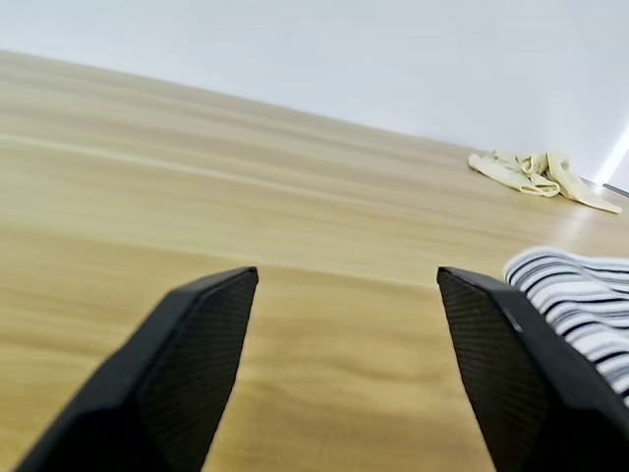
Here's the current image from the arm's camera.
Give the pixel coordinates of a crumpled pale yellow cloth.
(540, 173)
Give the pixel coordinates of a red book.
Not in the image.
